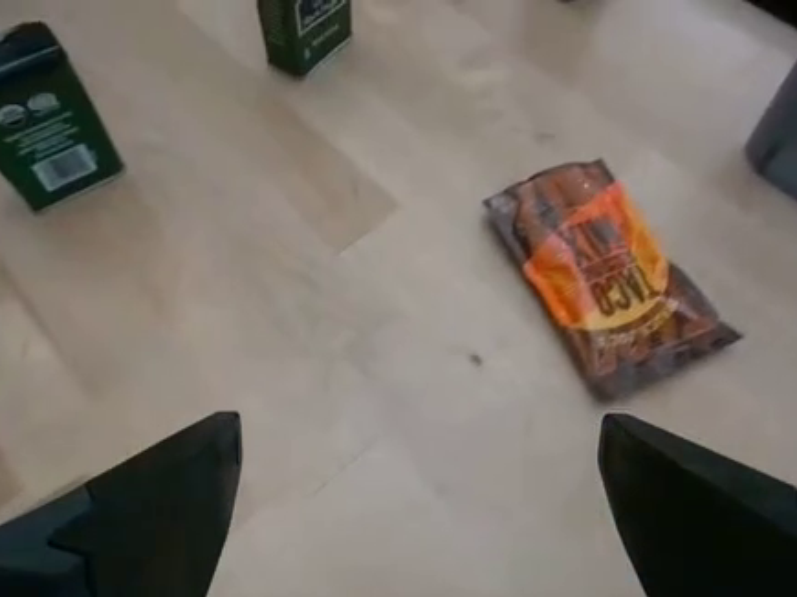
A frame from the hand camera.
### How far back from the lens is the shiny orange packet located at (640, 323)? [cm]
About 29.0cm.

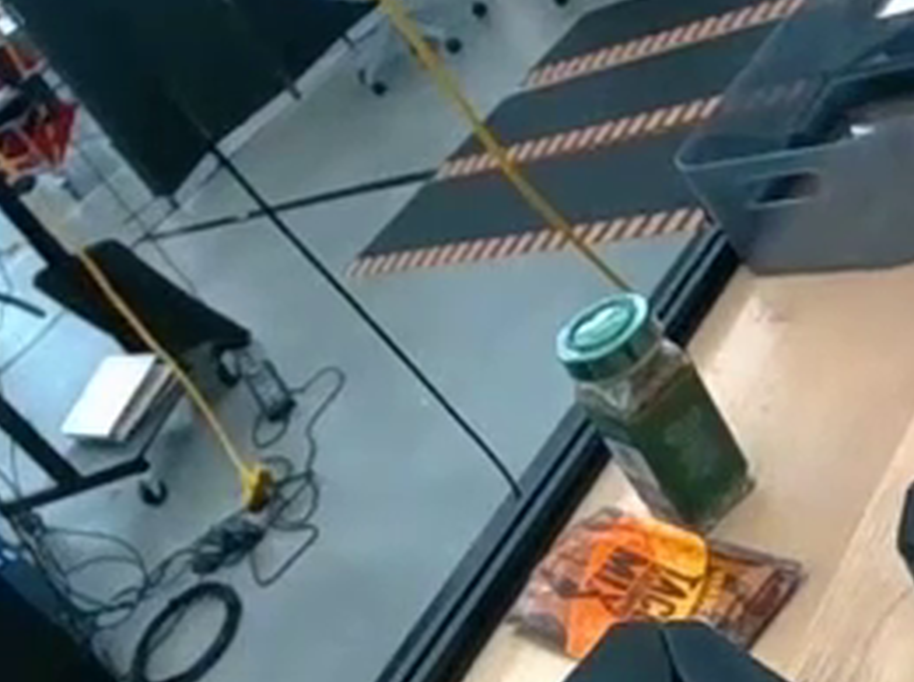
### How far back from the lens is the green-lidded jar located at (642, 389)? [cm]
About 48.6cm.

